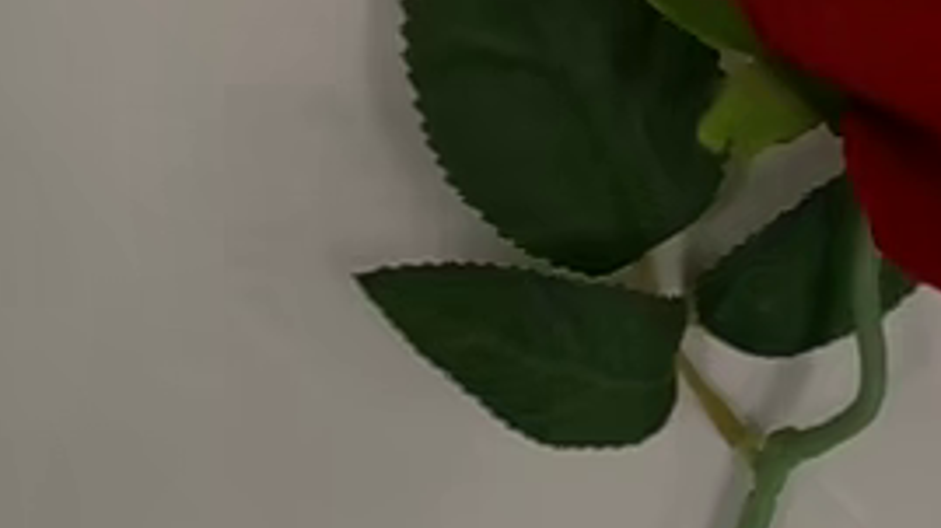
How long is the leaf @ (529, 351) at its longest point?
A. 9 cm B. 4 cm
B.
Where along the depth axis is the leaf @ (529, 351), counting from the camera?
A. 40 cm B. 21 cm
B.
